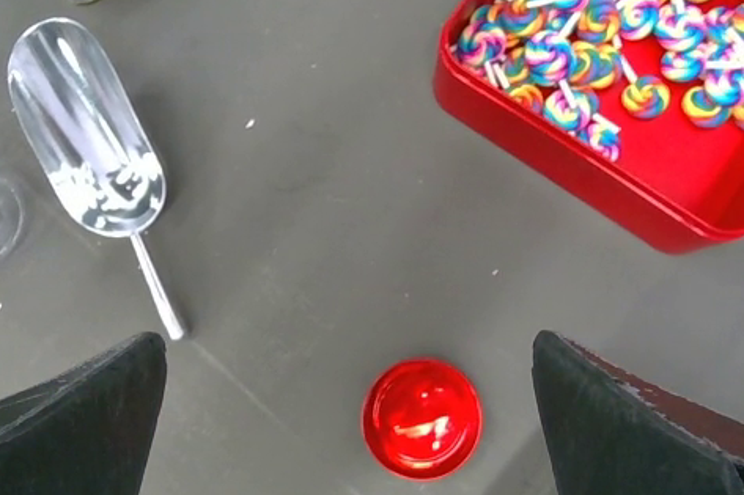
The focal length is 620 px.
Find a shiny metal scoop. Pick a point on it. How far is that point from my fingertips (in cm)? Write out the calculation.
Where the fingertips would meet: pixel (347, 348), depth ≈ 14.9 cm
Shiny metal scoop: pixel (82, 126), depth ≈ 32.4 cm
Forward = object depth − fingertip depth = 32.4 − 14.9 = 17.5 cm
Right of the fingertips ≈ -14.5 cm
Down from the fingertips ≈ -9.3 cm
Straight-line distance = √(forward² + right² + down²) = √(17.5² + (-14.5)² + (-9.3)²) = 24.6 cm
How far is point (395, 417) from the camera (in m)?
0.34
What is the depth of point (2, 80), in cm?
38.0
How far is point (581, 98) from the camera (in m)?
0.35
